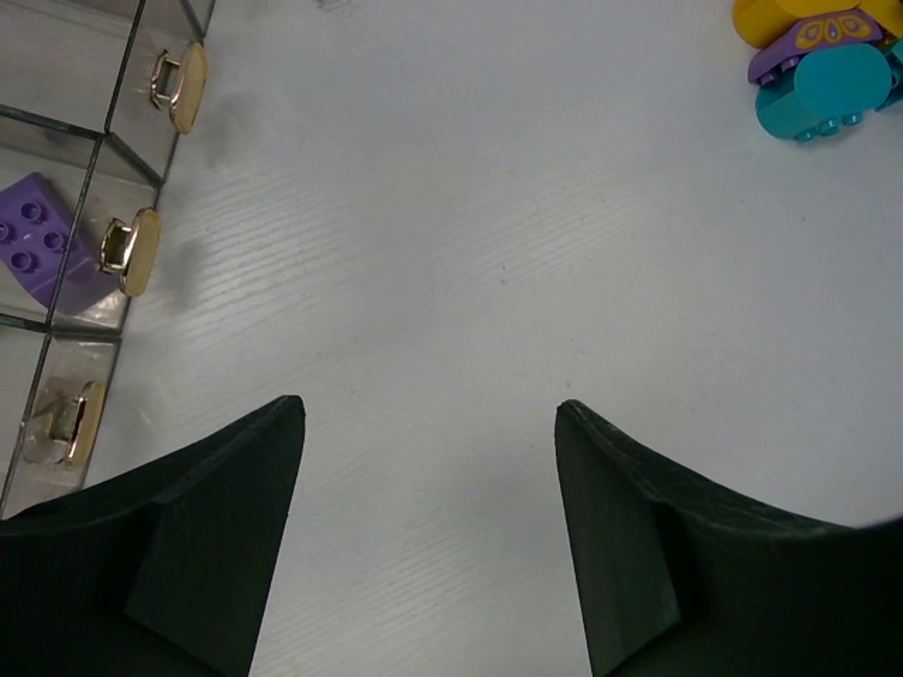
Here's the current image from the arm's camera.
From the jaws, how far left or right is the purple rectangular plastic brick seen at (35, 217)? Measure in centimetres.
17.6 cm left

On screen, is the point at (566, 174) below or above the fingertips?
above

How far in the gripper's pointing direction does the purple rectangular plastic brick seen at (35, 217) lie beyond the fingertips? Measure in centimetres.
11.4 cm

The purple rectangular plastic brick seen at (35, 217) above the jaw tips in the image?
yes

